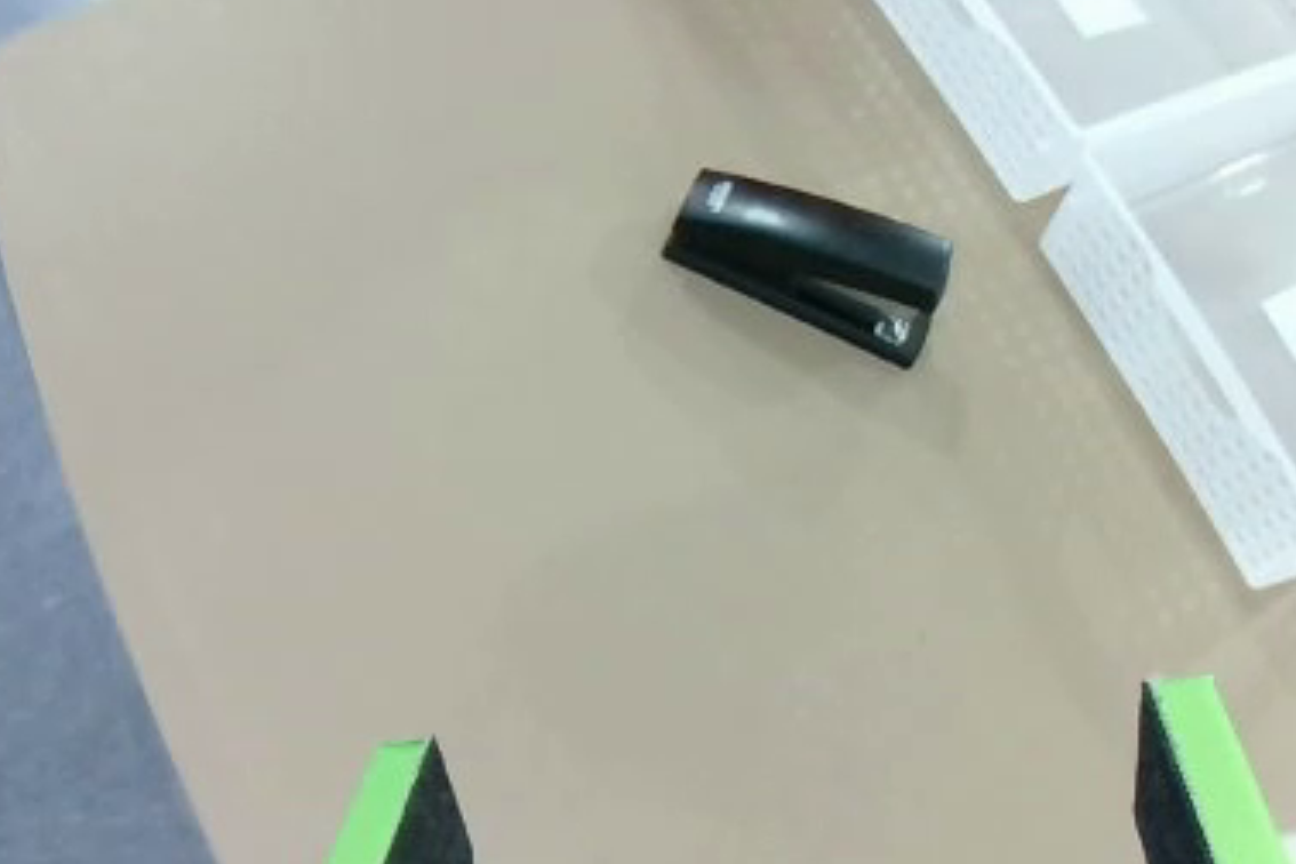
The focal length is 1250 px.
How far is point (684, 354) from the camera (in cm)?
51.8
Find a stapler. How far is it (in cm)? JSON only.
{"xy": [810, 269], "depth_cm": 50.0}
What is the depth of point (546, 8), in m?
0.580
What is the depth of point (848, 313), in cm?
52.3
